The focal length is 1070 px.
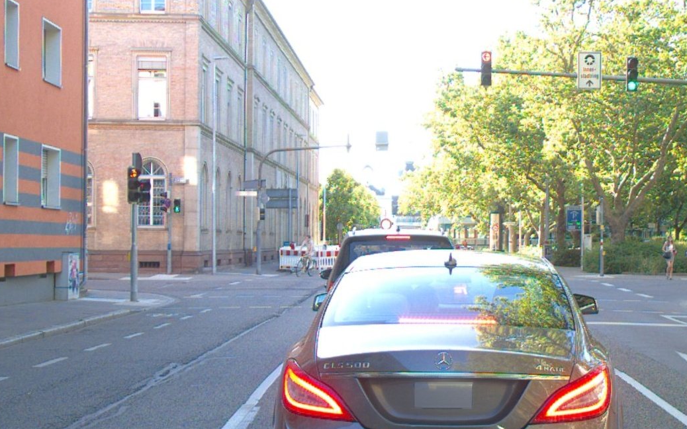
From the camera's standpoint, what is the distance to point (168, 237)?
147 feet

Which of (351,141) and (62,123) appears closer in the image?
(62,123)

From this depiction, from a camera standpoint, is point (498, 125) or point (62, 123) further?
point (498, 125)

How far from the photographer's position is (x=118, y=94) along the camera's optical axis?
45.2m

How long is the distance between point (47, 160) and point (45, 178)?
69 cm

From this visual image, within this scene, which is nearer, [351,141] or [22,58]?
[22,58]

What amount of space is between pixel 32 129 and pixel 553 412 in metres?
21.0

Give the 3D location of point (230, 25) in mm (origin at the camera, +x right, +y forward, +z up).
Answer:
(-5484, 53286, 8828)

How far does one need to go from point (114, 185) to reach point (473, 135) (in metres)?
31.5

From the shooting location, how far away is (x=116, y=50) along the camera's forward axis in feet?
148

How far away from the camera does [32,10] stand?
24.2m

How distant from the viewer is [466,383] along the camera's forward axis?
492 centimetres

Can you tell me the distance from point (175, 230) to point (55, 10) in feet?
65.3

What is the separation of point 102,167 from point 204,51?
6265 mm

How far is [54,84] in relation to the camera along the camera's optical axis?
85.7ft

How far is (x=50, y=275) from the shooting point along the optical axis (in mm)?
25921

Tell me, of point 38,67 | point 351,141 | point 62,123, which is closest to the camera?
point 38,67

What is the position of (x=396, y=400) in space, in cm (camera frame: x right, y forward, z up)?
(24, 479, -80)

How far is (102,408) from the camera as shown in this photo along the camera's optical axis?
10.2 metres

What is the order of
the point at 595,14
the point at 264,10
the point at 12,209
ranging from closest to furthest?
the point at 12,209, the point at 595,14, the point at 264,10

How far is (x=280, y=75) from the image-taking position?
69.8 meters

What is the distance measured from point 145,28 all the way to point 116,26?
1.18m

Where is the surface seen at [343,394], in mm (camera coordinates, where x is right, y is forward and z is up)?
(2, 5028, -807)
